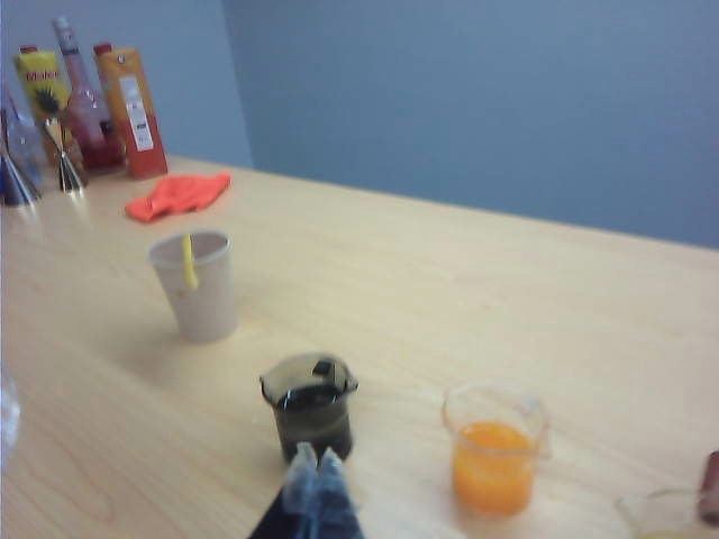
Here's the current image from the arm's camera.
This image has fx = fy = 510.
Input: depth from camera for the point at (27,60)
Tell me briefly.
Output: 101.3 cm, roughly.
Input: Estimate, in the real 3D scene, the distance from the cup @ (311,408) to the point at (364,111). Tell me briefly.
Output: Roughly 187.2 cm in a straight line.
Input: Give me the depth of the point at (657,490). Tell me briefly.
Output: Roughly 31.7 cm.
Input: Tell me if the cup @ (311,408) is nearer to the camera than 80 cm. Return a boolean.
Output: True
